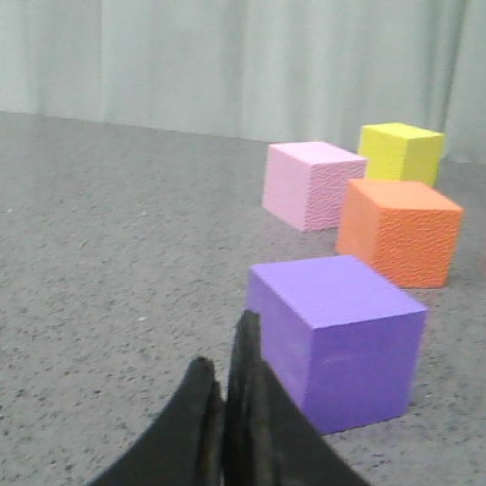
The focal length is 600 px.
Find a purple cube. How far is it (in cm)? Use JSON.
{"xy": [342, 331], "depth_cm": 24.9}
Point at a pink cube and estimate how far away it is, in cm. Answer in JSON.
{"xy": [306, 174], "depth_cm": 48.3}
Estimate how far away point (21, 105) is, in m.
0.792
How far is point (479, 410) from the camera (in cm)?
30.0
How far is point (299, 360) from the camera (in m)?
0.256
